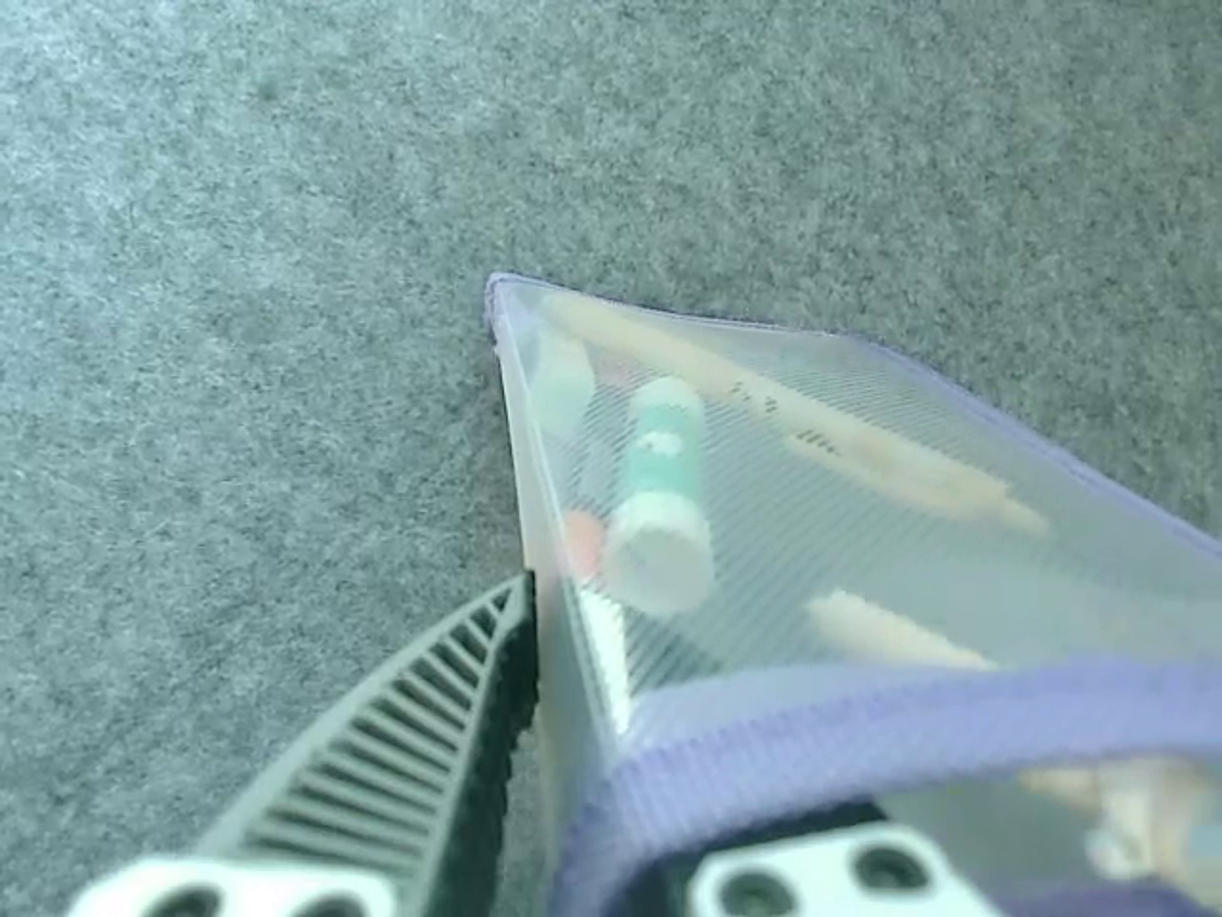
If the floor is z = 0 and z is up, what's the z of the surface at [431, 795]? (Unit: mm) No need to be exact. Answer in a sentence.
Measured up from the floor, the surface at [431, 795] is at 167 millimetres.
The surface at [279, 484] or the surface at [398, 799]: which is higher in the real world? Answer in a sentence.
The one that's higher is the surface at [398, 799].
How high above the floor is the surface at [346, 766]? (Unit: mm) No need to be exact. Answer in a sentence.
The surface at [346, 766] is 163 millimetres above the floor.
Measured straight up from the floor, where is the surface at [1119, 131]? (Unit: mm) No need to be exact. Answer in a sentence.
Relative to the floor, the height of the surface at [1119, 131] is 0 millimetres.
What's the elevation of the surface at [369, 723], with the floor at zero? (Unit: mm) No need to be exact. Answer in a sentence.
Measured up from the floor, the surface at [369, 723] is at 156 millimetres.
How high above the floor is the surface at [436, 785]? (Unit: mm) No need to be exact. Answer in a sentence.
The surface at [436, 785] is 165 millimetres above the floor.
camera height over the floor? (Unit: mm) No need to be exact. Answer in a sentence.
The camera is 261 millimetres above the floor.
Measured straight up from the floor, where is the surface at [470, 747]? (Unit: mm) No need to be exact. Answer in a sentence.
The surface at [470, 747] is 161 millimetres above the floor.
